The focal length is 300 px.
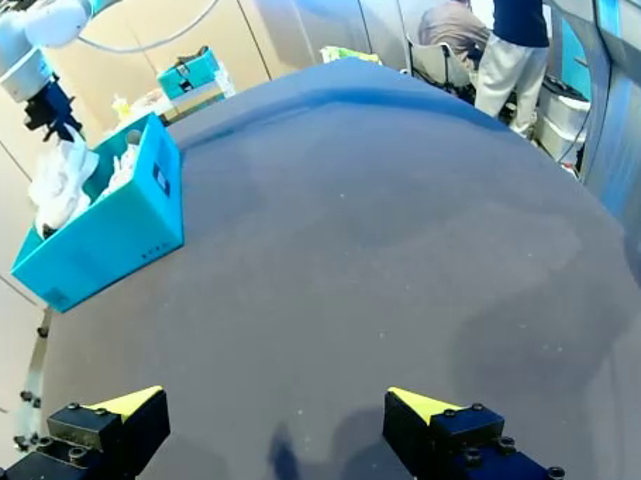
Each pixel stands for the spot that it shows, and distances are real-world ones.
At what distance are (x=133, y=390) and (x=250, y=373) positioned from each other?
16.0 centimetres

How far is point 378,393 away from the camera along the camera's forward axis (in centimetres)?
23.8

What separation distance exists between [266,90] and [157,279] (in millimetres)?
689

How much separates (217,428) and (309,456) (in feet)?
0.316

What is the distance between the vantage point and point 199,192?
0.517m

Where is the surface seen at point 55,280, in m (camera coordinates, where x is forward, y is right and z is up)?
(0.345, -0.433, -0.052)

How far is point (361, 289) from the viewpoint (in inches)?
12.43

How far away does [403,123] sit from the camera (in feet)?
1.752

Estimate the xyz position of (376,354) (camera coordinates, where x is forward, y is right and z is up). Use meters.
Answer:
(0.265, 0.056, -0.106)

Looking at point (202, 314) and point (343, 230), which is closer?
point (202, 314)

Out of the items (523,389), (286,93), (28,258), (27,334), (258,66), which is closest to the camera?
(523,389)

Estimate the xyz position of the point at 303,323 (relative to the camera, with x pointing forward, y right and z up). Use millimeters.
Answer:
(301, -17, -86)

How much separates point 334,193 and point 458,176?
7.51 inches

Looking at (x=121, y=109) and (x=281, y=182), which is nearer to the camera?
(x=281, y=182)

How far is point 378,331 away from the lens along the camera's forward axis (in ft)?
0.918

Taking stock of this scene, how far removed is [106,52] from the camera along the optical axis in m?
1.536

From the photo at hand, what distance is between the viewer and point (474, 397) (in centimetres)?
21.6

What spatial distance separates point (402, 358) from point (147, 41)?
2526mm

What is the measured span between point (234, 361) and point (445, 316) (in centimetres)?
22.4

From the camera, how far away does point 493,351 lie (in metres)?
0.239

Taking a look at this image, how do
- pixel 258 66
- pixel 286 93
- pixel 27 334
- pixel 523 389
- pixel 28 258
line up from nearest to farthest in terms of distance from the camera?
pixel 523 389 → pixel 28 258 → pixel 286 93 → pixel 27 334 → pixel 258 66

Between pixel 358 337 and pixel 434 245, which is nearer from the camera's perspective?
pixel 358 337

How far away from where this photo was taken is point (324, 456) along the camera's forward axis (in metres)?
0.207
